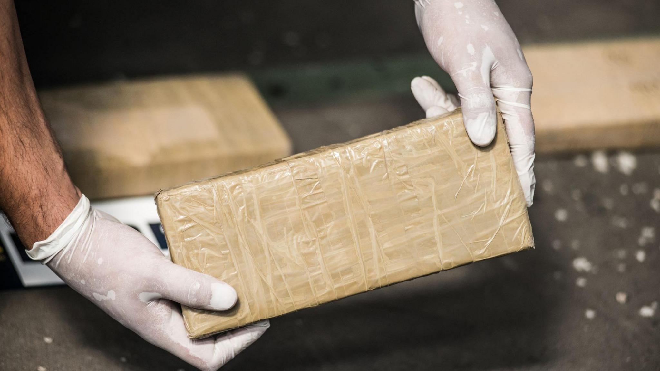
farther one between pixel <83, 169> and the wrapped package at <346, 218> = Pixel <83, 169>.
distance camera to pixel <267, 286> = 50 centimetres.
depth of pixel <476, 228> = 51 centimetres.
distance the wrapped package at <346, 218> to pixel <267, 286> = 7 centimetres.
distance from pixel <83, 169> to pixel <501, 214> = 39 centimetres.
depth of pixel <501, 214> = 51 centimetres.
